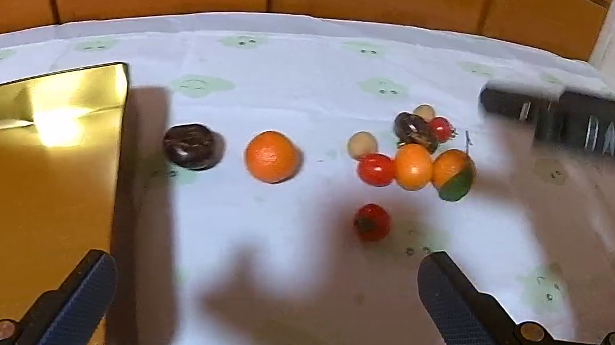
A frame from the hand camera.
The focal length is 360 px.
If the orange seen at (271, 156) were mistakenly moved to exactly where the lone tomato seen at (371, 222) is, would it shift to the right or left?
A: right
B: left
A
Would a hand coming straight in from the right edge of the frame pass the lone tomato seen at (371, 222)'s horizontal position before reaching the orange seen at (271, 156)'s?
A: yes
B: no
A
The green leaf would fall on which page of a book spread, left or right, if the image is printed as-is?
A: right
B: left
A
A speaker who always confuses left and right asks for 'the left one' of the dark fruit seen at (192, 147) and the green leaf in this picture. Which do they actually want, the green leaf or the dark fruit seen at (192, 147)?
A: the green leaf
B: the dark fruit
A
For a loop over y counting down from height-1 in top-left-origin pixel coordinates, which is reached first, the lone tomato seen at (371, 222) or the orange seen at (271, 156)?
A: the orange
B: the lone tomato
B
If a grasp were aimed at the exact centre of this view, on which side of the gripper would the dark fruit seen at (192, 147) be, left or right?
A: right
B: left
B
